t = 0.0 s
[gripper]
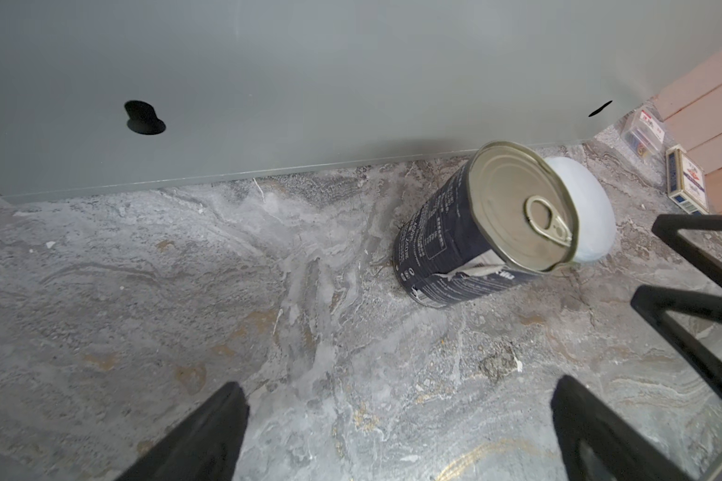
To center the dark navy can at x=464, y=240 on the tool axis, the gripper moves 4cm to the right and 1cm up.
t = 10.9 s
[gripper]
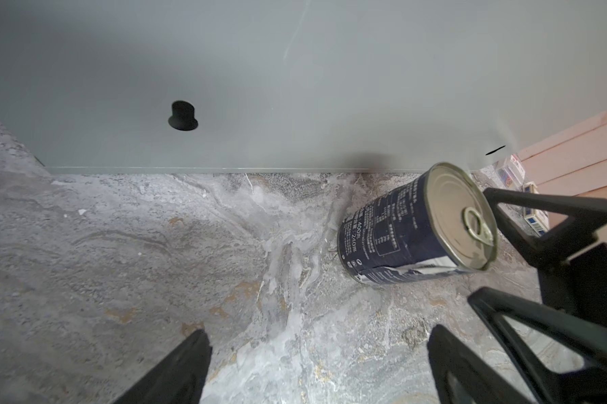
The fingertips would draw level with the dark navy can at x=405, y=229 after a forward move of 7cm.
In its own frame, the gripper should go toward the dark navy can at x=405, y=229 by 6cm to the right and 0cm up.
